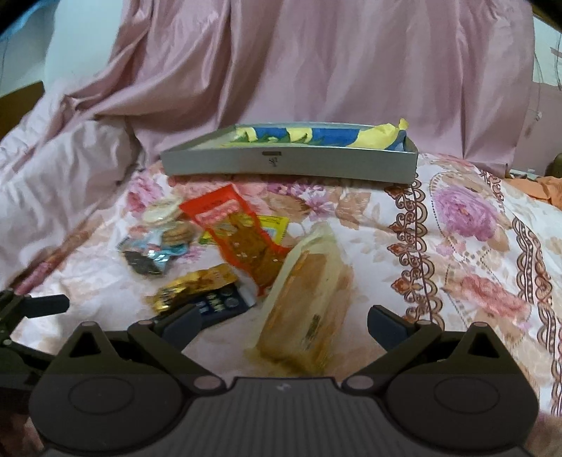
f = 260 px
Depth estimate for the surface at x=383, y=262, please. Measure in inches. The depth is 10.8 inches.
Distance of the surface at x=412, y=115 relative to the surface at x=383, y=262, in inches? About 17.8 inches, straight-line.
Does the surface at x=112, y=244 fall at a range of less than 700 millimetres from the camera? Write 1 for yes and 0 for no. 1
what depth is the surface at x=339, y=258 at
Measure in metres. Roughly 0.216 metres from the viewpoint.
